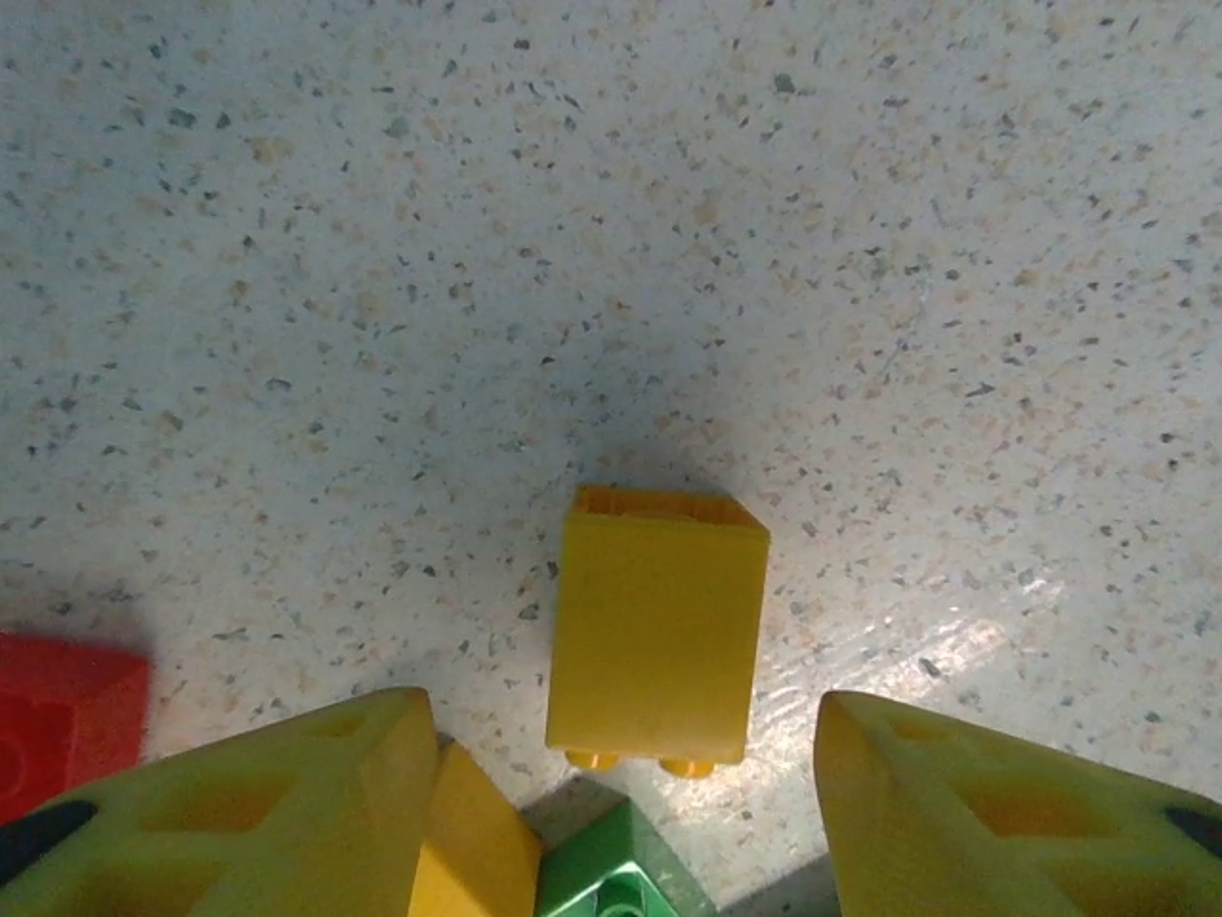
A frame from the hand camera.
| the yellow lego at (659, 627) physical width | 3.1 cm. |
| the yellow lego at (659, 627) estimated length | 4.8 cm. |
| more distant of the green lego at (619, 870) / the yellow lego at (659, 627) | The green lego. |
